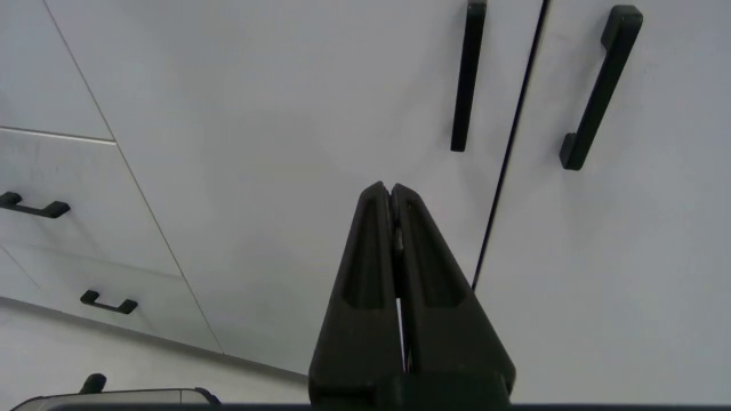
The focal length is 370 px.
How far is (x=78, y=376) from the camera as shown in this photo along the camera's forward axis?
756 millimetres

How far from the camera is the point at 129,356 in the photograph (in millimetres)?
775
